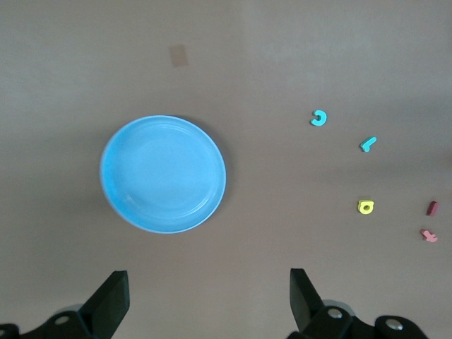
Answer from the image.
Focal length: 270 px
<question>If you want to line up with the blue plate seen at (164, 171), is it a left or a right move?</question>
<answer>left</answer>
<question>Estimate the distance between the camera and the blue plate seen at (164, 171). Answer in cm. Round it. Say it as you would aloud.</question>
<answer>forty-six centimetres</answer>
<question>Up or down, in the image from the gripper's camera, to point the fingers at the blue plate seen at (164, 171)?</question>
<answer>up</answer>
